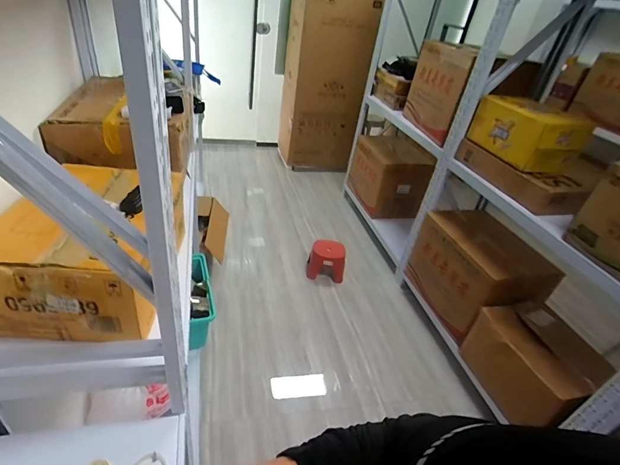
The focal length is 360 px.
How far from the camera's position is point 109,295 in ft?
2.12

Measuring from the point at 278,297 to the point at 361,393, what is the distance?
0.79 metres

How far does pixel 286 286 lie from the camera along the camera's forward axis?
7.953 ft

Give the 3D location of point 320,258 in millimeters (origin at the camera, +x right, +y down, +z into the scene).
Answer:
(61, 182, 2502)

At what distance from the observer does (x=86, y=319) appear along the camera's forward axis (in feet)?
2.23

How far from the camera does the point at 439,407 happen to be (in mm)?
1892

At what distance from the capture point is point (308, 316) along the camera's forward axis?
2.25 m

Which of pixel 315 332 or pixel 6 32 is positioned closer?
pixel 6 32

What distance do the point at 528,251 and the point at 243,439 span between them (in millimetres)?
1799

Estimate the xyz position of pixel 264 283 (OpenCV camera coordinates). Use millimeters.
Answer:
(-322, 351, 2443)

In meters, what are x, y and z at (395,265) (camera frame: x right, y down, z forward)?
(0.623, 0.249, 2.743)

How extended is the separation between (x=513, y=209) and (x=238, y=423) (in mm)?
1545

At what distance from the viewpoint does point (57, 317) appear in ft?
2.21

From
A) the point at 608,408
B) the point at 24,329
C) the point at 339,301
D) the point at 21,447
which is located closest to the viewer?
the point at 21,447

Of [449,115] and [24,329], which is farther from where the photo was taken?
[449,115]

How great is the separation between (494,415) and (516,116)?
132.6cm

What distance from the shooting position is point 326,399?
1746mm

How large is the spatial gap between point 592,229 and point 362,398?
3.969 ft

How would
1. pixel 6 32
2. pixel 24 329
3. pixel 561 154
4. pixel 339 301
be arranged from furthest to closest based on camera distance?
pixel 339 301 > pixel 561 154 > pixel 6 32 > pixel 24 329

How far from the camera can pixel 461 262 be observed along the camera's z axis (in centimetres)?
191.3

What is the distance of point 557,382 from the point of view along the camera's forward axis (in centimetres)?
146.9

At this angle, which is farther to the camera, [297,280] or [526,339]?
[297,280]

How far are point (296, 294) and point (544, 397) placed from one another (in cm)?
136.5
